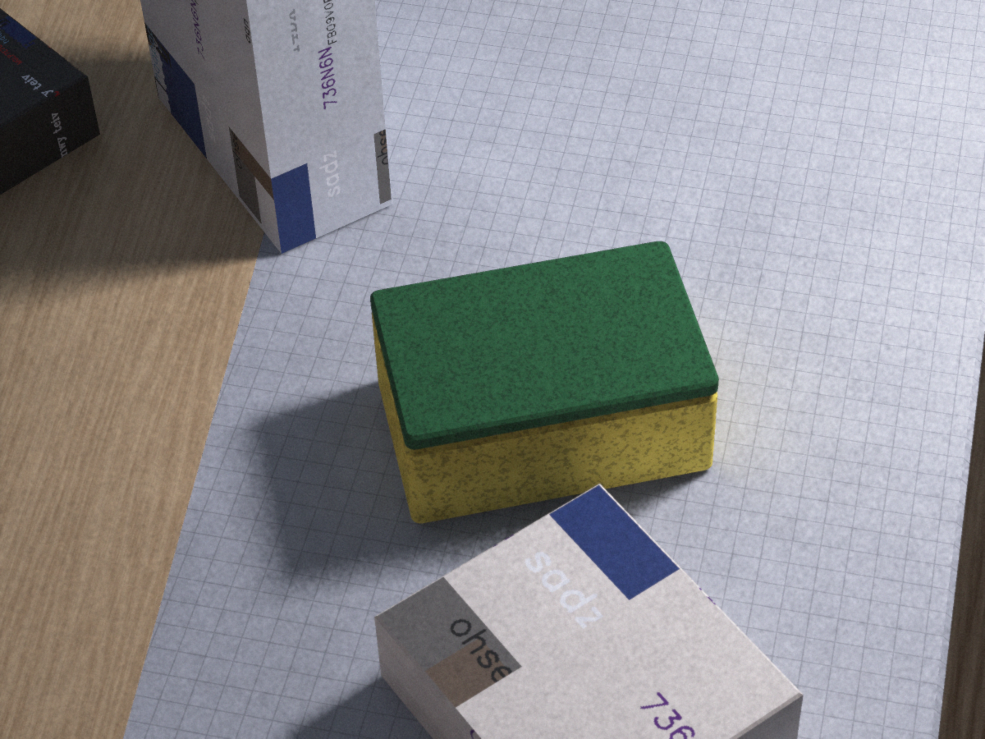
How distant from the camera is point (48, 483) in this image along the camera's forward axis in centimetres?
67.0

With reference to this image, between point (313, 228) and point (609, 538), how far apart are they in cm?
17.2

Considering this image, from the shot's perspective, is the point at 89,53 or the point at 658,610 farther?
the point at 89,53

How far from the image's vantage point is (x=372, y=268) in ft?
2.379

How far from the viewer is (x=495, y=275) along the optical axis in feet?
2.184

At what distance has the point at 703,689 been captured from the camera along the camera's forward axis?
0.582m

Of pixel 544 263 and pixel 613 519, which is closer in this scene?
pixel 613 519

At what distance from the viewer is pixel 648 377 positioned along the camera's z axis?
638 mm

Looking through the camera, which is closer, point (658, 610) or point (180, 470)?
point (658, 610)

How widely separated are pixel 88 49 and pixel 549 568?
0.981ft

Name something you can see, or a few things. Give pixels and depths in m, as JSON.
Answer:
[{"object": "sponge", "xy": [543, 380], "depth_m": 0.638}]

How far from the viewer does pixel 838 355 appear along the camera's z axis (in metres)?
0.696

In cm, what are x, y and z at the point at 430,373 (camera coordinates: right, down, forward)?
(-1.8, 0.1, 64.1)

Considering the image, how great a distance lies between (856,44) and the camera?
79.1 cm

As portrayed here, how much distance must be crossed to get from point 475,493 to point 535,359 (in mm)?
43

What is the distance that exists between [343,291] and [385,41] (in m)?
0.122

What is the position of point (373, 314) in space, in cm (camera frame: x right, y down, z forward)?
(-3.5, -1.6, 66.2)

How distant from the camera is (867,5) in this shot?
2.640 feet
